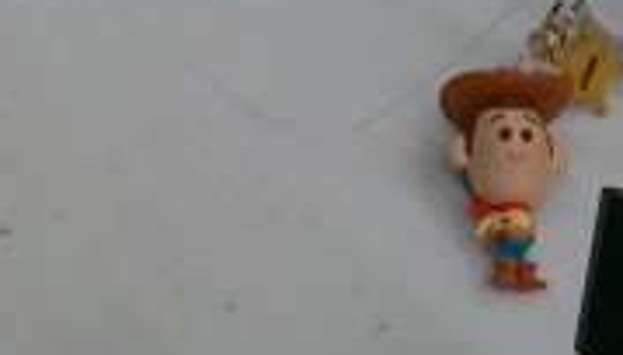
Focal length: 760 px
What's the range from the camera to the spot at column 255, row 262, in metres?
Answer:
0.235 m
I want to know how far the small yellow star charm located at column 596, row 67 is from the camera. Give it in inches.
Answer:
10.9 in
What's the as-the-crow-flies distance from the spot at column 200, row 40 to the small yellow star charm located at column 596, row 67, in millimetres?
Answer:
145 mm
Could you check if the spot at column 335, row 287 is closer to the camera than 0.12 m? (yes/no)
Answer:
No
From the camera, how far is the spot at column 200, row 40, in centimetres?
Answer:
30.4 cm
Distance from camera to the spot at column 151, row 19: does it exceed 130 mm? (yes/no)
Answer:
Yes
